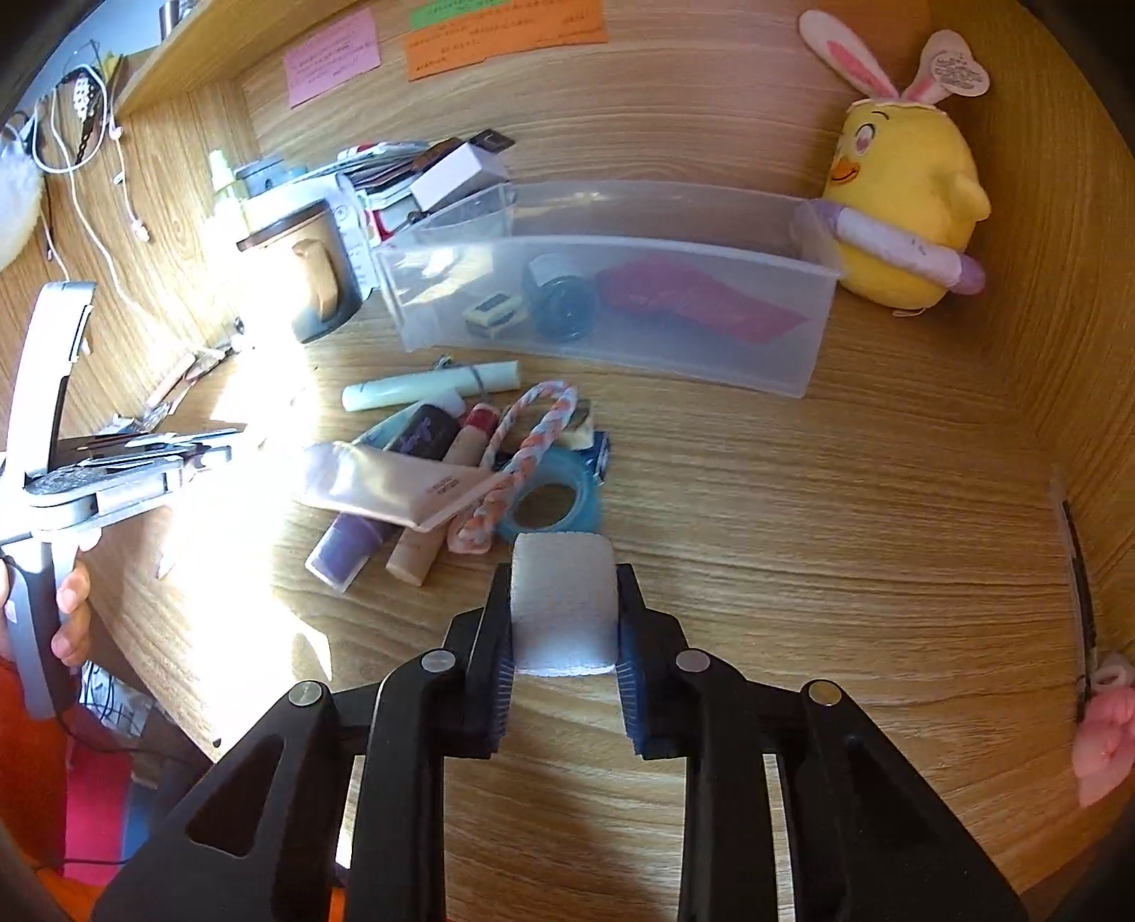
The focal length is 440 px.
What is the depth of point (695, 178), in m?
0.335
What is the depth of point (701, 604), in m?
0.137
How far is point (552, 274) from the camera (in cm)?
20.4
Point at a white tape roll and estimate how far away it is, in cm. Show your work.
Location: (565, 593)
Opposite edges: (511, 604), (617, 604)
Size in pixels = 617 − 511 = 106 px
True size ≈ 2.4 cm
Depth = focal length × true size ÷ size in pixels = 440 × 2.4 ÷ 106 = 10.0 cm
